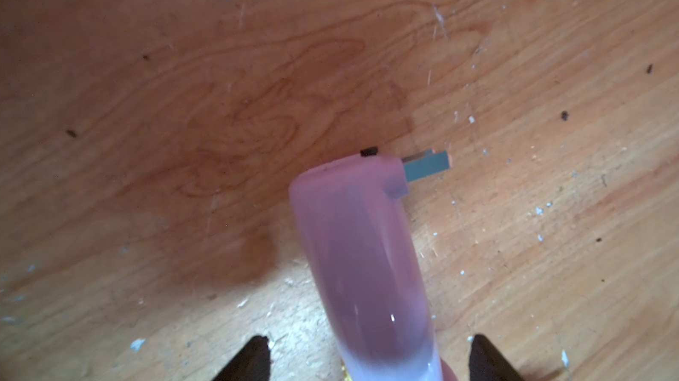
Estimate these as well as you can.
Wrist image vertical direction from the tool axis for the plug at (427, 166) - up
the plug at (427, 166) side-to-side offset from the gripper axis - right by 2.6 cm
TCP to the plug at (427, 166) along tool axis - 5.2 cm
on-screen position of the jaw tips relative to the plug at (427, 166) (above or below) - below
